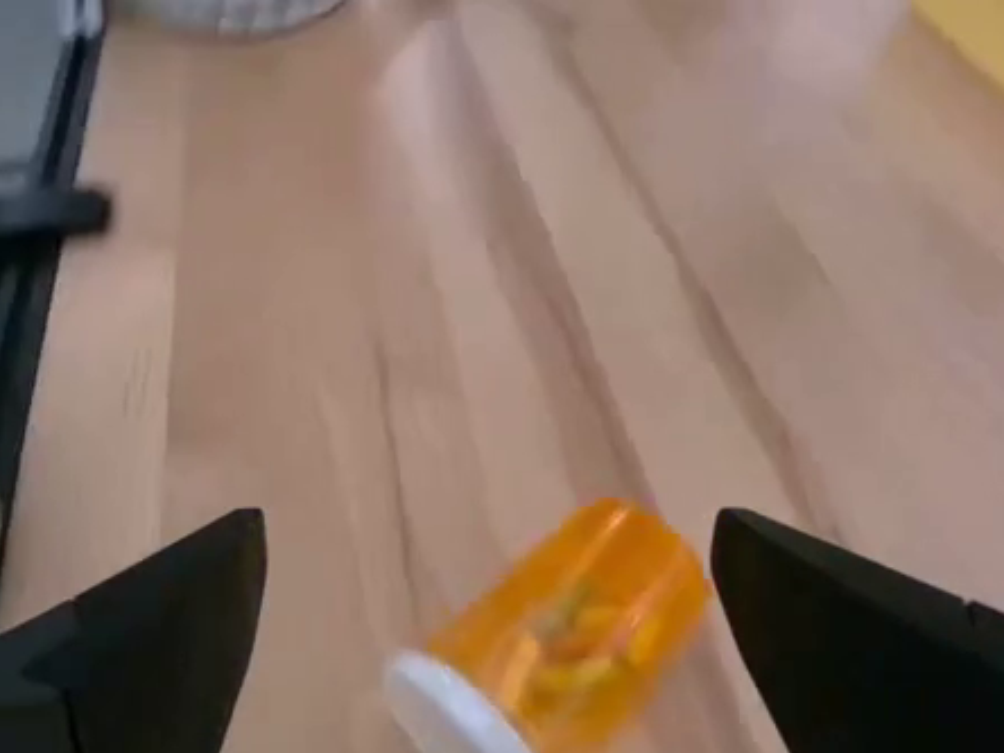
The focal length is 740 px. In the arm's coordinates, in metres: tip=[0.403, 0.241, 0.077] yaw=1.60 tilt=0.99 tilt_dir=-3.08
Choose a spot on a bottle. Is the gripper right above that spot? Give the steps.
Bottle: pixel (548, 645)
Where the gripper would land: (480, 637)
Error right in the image ~ 0.013 m
Error up in the image ~ -0.001 m
Image right, in the arm's axes = (cos(yaw), sin(yaw)) = (cos(1.60), sin(1.60)) = (-0.029, 1.000)
Image up, in the arm's axes = (-sin(yaw), cos(yaw)) = (-1.000, -0.029)
Move = error right * image right + error up * image up = 0.013 * (-0.029, 1.000) + (-0.001) * (-1.000, -0.029) = (0.001, 0.013) m
Target = tip + move = (0.403, 0.241) + (0.001, 0.013) = (0.404, 0.254) m
Length of the move = sqrt(0.001**2 + 0.013**2) = 0.013 m
Lined up (within 0.02 m)? 0.013 < 0.02, so yes
